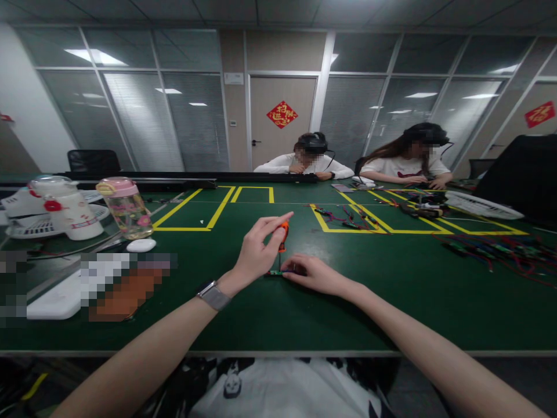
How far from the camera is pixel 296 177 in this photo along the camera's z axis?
47.10 inches

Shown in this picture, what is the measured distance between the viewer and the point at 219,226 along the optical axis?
1.862 ft

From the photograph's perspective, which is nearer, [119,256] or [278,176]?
[119,256]

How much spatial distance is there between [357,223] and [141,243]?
0.651 meters

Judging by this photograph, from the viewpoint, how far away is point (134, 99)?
2.595 m

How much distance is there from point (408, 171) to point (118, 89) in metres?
4.214

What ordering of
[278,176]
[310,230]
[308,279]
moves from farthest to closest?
[278,176], [310,230], [308,279]

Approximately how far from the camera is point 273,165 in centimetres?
127.0

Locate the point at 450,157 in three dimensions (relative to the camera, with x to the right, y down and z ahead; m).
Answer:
(3.713, -1.502, 4.012)

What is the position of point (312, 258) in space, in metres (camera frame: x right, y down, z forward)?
(0.066, 0.126, 0.360)

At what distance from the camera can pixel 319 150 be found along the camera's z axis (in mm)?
1129

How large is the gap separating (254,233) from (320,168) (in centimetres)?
125.6

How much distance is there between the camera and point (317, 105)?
2.567m

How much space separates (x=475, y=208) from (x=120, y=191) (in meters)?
1.207

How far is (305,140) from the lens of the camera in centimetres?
112.8

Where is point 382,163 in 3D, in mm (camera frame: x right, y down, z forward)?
(801, -468, 1410)

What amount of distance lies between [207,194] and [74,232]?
49.7cm

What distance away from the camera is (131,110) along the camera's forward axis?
271.9 centimetres

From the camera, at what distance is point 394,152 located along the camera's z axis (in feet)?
4.540

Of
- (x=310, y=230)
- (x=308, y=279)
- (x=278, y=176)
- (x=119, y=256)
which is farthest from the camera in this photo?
(x=278, y=176)

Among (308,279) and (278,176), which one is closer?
(308,279)

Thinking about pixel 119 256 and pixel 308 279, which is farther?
pixel 119 256

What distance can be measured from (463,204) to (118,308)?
1.210 meters
